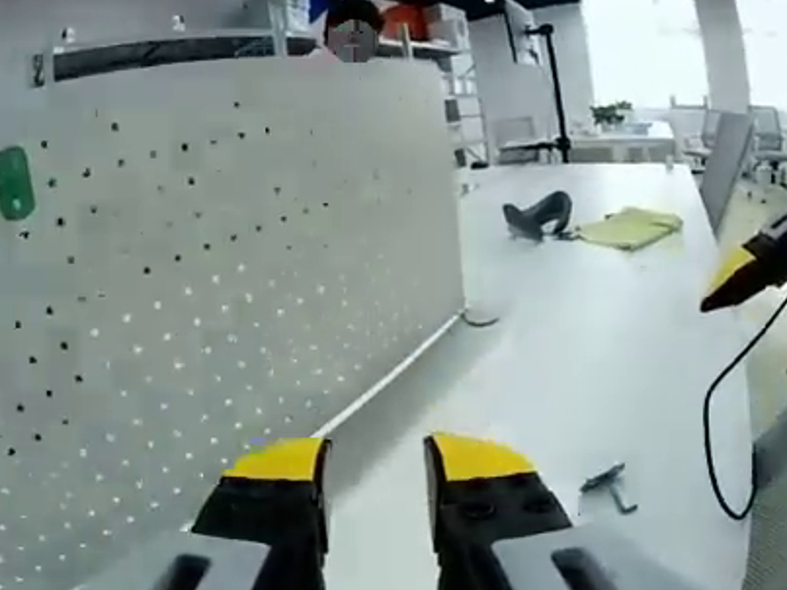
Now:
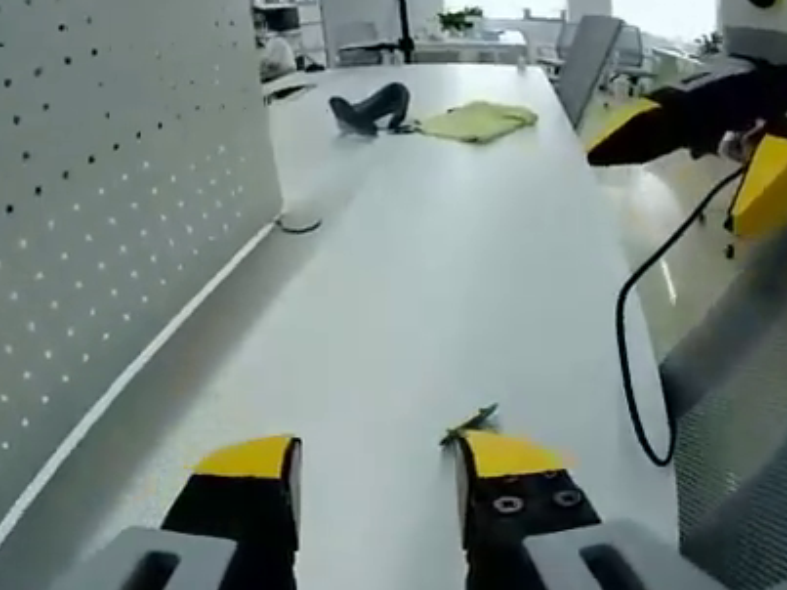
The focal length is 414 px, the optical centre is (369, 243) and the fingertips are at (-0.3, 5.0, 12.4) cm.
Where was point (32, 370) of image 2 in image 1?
[211, 413]
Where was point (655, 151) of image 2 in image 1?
[751, 292]
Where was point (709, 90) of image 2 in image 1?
out of view
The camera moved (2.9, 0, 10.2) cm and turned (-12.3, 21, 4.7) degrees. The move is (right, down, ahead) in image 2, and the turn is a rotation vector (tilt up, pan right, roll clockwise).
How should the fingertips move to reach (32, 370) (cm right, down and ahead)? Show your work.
In image 1: (211, 413)
Lens distortion: too large to triangulate
Depth by eye ≈ 20.9 cm
Right of the camera ≈ -23.9 cm
Down from the camera ≈ 9.0 cm
Offset = (right, down, depth) - fingertips = (-23.9, 9.0, 20.9) - (-0.3, 5.0, 12.4) = (-23.6, 4.0, 8.5) cm
Would closing now pinch that exact spot? no
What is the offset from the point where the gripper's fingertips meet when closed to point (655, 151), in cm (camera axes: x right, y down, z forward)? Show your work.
In image 1: (751, 292)
Lens distortion: too large to triangulate
Depth by eye ≈ 15.7 cm
Right of the camera ≈ 13.4 cm
Down from the camera ≈ -4.3 cm
Offset = (right, down, depth) - fingertips = (13.4, -4.3, 15.7) - (-0.3, 5.0, 12.4) = (13.7, -9.3, 3.3) cm
Would closing now pinch that exact spot? no
